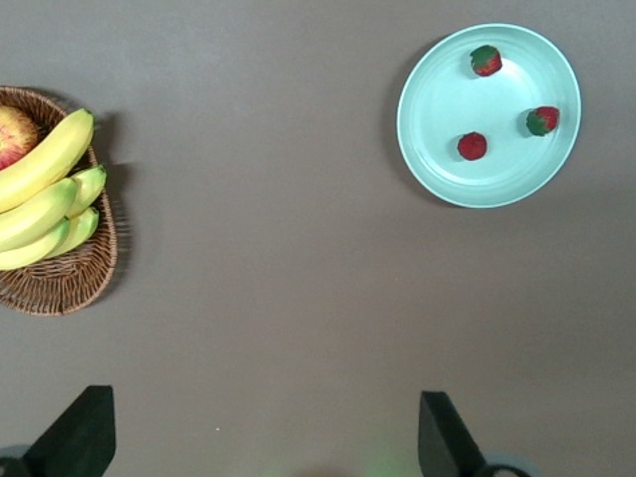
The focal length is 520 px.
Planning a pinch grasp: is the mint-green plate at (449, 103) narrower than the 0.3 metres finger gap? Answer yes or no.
Yes.
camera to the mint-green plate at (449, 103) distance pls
58.4 centimetres.
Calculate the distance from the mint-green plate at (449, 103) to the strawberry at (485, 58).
6.1 centimetres.
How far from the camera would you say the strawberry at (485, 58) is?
54.7 centimetres.
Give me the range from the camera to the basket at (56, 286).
65.4 centimetres.
